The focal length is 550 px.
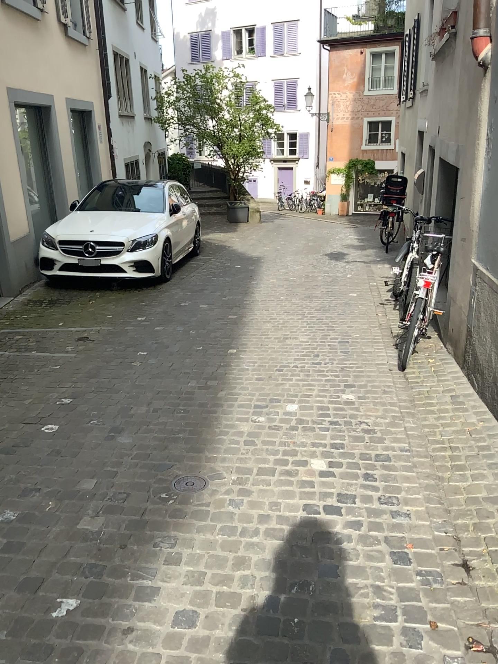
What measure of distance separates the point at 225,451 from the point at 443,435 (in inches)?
49.6

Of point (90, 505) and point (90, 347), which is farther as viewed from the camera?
point (90, 347)

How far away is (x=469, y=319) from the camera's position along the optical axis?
13.3 ft

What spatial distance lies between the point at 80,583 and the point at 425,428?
6.90ft

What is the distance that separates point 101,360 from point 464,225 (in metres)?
3.07

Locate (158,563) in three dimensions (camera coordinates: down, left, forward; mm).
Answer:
(958, 361, 2221)

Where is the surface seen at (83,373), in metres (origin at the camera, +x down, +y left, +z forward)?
(0.38, 1.29, 4.32)

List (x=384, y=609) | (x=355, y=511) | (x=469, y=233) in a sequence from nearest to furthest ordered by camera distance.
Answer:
(x=384, y=609) → (x=355, y=511) → (x=469, y=233)

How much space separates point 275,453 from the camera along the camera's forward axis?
121 inches

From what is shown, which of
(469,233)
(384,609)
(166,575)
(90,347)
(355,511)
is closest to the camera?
(384,609)

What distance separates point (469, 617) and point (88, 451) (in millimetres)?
2072

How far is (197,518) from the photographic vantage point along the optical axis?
2500 millimetres

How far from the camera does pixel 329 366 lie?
4348 mm

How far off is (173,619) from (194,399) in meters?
1.93

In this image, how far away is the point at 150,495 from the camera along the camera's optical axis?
2686 millimetres

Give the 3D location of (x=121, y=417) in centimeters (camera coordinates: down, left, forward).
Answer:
(60, 81, 354)

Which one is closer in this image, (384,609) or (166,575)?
(384,609)

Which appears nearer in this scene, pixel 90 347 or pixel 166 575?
pixel 166 575

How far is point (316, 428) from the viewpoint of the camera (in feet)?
11.0

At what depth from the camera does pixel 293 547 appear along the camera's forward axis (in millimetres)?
2301

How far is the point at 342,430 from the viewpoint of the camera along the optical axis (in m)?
3.31

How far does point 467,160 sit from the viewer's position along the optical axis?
404cm

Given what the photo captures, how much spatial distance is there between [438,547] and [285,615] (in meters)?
0.74
